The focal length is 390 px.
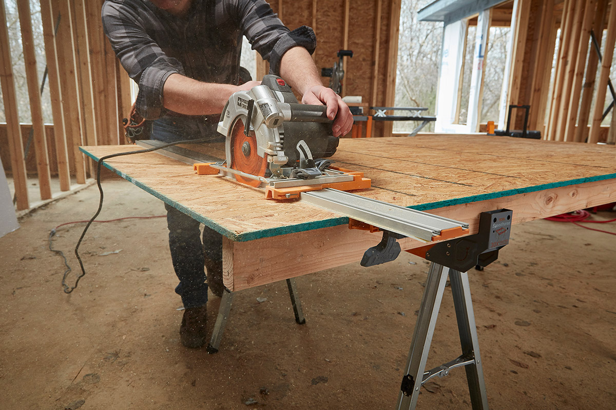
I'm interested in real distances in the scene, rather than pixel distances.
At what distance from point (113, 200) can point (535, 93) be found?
5886 mm

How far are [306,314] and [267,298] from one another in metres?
0.25

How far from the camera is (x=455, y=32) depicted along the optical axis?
761 centimetres

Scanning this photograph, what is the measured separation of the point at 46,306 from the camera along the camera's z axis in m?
1.81

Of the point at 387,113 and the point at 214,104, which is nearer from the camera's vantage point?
the point at 214,104

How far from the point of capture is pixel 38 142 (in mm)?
3295

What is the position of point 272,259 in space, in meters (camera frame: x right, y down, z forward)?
(-0.06, 0.09, 0.62)

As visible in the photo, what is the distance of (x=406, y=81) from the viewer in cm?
959

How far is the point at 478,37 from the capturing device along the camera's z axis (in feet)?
22.7

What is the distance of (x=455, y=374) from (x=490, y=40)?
10.3 metres

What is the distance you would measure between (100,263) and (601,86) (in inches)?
195

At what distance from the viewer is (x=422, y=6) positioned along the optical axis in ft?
29.2

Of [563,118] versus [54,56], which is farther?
[563,118]

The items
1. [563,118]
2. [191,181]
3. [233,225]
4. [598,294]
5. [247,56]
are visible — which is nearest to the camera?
[233,225]

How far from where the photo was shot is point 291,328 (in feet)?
5.64

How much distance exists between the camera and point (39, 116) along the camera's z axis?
3197 millimetres

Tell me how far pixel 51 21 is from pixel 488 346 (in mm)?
3923

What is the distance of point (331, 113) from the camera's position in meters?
0.86

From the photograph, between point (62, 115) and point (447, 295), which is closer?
point (447, 295)

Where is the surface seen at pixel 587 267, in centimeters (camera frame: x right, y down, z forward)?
(175, 39, 243)

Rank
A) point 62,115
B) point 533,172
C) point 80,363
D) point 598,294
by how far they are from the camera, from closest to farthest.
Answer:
point 533,172
point 80,363
point 598,294
point 62,115

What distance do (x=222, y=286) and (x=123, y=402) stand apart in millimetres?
682

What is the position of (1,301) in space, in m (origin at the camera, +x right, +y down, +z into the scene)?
(-1.45, 0.46, 1.84)
